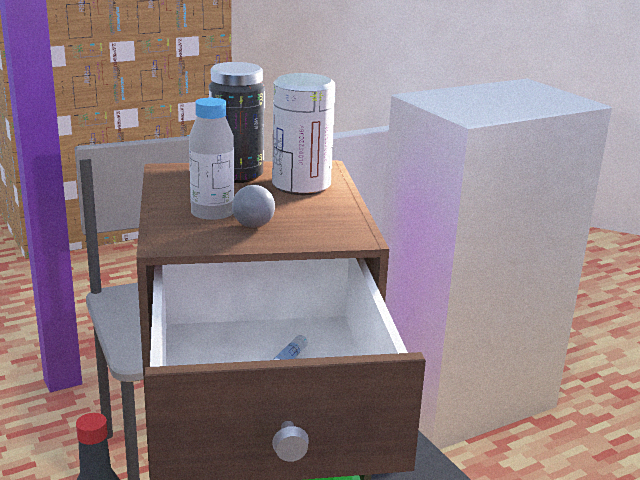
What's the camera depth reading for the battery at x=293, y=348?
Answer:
33.0 in.
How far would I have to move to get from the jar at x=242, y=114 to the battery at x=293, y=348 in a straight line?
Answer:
10.4 in.
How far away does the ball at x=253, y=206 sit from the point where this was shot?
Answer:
32.2 in.
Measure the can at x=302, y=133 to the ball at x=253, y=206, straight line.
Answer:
4.8 in.
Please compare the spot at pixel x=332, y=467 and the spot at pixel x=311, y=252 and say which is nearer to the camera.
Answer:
The spot at pixel x=332, y=467.
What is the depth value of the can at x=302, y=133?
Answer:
35.3 in.
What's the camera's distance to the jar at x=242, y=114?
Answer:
36.2 in.
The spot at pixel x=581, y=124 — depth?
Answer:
84.7 in.
